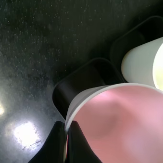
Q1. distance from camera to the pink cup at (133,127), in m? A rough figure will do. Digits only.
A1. 0.14

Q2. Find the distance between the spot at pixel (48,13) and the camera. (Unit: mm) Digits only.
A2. 215

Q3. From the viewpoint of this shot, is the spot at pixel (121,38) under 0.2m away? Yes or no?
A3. no

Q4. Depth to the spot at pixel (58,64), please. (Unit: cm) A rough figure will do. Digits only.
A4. 23

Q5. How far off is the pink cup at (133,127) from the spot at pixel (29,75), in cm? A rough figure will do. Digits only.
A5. 15

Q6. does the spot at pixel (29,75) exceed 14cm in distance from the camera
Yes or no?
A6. yes

